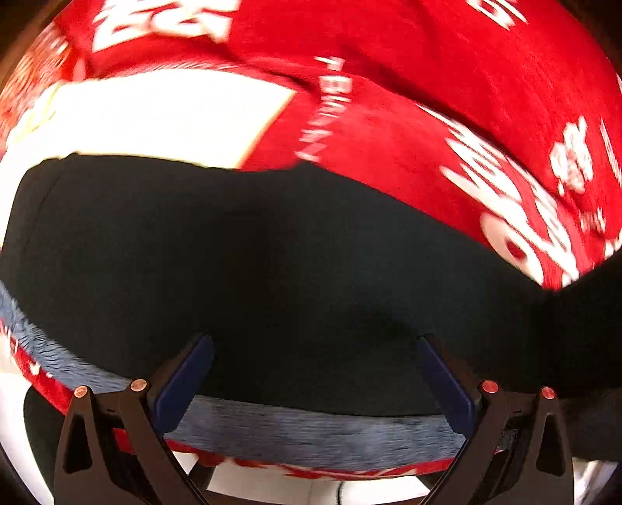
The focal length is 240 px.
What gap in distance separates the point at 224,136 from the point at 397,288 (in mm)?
207

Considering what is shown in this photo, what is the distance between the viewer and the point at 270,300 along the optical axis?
0.13 metres

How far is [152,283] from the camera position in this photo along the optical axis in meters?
0.12

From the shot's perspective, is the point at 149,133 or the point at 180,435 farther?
the point at 149,133

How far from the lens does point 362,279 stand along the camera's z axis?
144 millimetres

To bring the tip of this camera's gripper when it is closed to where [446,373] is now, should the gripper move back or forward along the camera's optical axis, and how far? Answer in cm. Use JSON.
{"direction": "back", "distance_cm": 5.6}

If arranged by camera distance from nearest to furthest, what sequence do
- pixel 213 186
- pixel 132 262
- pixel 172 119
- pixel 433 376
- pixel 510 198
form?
pixel 433 376
pixel 132 262
pixel 213 186
pixel 172 119
pixel 510 198

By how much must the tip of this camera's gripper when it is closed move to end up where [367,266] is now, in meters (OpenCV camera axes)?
(0.035, -0.034, 0.017)

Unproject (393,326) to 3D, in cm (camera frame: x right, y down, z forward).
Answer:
(4.9, 3.7, 13.6)

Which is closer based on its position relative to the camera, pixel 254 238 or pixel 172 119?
pixel 254 238

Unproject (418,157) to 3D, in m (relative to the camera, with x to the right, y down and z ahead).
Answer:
(0.120, -0.121, 0.231)

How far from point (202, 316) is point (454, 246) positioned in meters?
0.18

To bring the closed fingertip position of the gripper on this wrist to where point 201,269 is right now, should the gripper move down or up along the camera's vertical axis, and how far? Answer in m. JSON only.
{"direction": "up", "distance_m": 0.032}

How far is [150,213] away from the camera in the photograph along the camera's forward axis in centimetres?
13.6

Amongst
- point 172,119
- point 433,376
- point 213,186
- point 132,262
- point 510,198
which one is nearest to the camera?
point 433,376

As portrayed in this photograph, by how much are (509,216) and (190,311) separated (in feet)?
1.14

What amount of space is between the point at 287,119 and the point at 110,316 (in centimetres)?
25.6

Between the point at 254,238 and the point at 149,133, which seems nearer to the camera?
the point at 254,238

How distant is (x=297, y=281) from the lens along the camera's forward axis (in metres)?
0.14

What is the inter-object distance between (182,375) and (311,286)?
85mm

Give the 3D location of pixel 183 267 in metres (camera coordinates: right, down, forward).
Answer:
(-0.077, 0.001, 0.131)

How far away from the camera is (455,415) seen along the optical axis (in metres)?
0.06

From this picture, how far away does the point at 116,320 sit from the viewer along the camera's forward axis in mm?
111

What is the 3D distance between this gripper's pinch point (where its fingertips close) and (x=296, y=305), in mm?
15

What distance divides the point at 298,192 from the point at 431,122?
0.918 feet

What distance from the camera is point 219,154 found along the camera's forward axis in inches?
7.59

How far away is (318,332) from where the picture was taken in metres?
0.13
